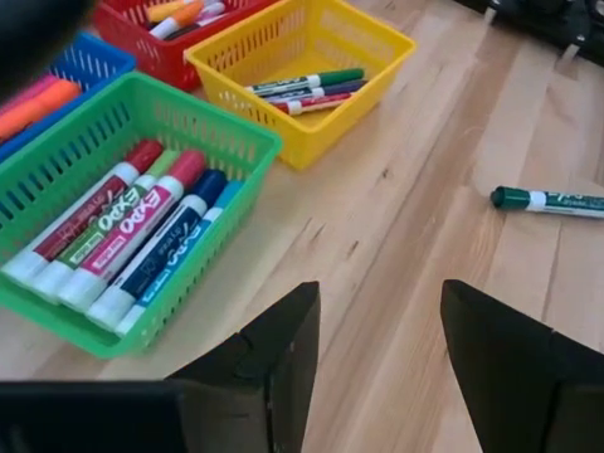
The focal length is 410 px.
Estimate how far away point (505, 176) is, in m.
0.352
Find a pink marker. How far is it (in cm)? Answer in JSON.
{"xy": [102, 264], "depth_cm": 22.2}
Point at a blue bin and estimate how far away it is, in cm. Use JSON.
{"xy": [91, 63], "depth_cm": 27.7}
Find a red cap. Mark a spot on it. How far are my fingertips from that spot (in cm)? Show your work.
Where the fingertips would meet: at (385, 302), depth: about 11.0 cm
Red cap: at (147, 150), depth: about 27.3 cm
Ahead = object depth - fingertip depth = 27.3 - 11.0 = 16.3 cm
Right of the fingertips: about -14.5 cm
Down from the fingertips: about -7.3 cm
Total distance = sqrt(ahead^2 + right^2 + down^2) = sqrt(16.3^2 + (-14.5)^2 + (-7.3)^2) = 23.0 cm
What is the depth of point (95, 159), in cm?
25.2
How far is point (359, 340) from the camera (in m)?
0.248
